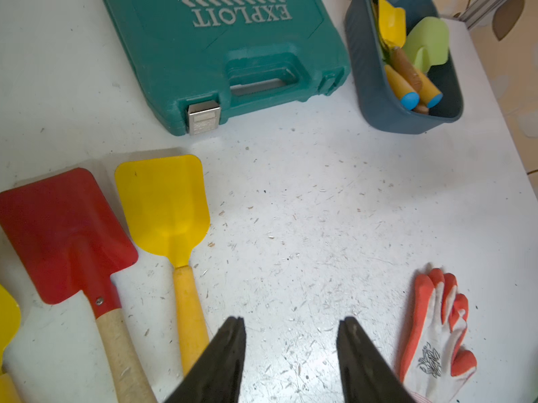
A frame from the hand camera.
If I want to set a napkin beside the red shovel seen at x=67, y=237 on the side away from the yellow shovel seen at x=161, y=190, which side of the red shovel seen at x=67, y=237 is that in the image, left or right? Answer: left
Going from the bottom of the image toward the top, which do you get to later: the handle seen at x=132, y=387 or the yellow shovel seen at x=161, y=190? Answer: the yellow shovel
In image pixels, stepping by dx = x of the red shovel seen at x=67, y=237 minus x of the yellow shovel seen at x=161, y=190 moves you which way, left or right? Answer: left
